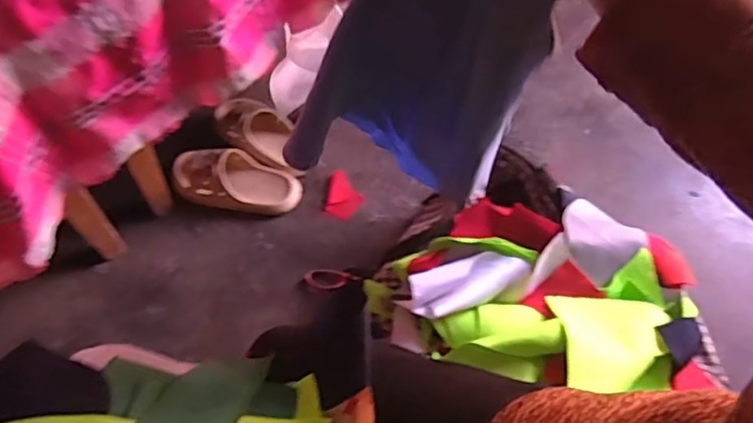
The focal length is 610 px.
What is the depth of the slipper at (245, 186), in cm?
104.4
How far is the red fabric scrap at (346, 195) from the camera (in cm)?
105.9
